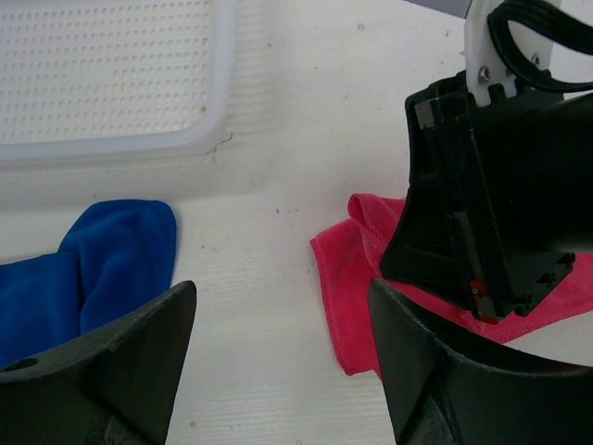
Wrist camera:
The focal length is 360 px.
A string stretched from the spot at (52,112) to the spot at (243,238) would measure 9.7 inches.
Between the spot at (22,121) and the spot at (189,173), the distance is 7.5 inches.
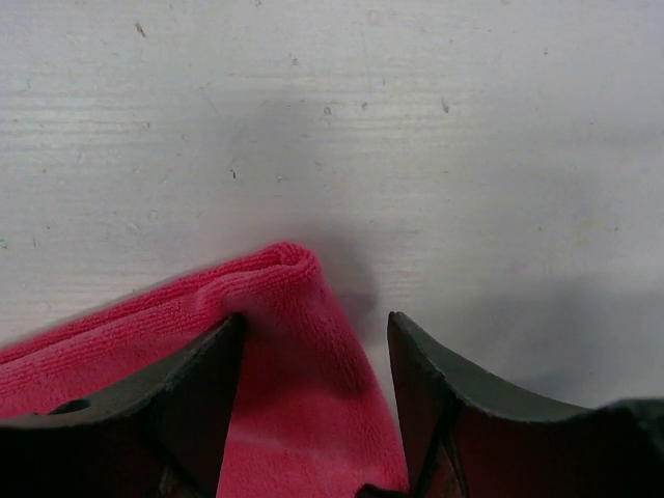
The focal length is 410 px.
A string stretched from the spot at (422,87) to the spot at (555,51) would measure 2.0 inches.
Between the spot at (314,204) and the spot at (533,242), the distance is 3.6 inches.
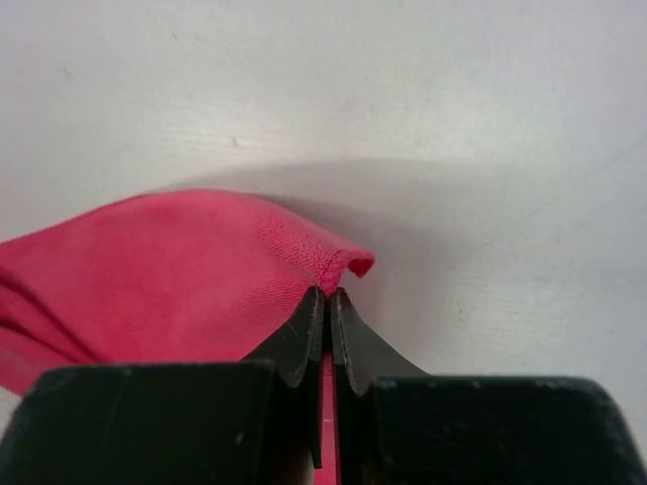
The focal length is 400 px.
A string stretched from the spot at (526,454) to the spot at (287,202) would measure 8.6 inches.
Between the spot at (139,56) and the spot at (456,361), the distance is 10.5 inches.
